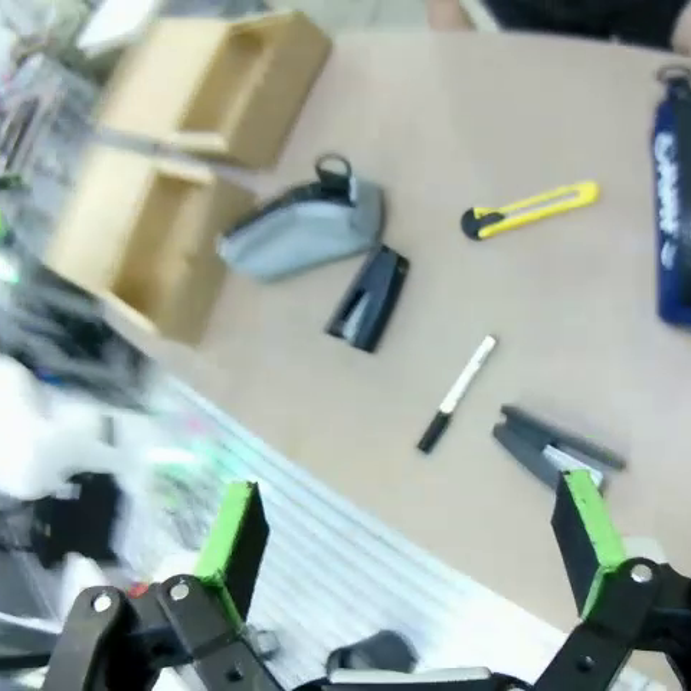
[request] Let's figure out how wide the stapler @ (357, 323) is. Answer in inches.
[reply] Around 2.2 in across.
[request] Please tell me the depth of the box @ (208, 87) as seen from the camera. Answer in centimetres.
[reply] Roughly 78.8 cm.
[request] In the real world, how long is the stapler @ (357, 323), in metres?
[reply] 0.110 m or so.
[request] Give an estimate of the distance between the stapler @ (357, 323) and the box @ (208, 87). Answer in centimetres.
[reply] Straight line: 55.1 cm.
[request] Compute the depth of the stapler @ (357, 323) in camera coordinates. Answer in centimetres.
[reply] 57.5 cm, roughly.
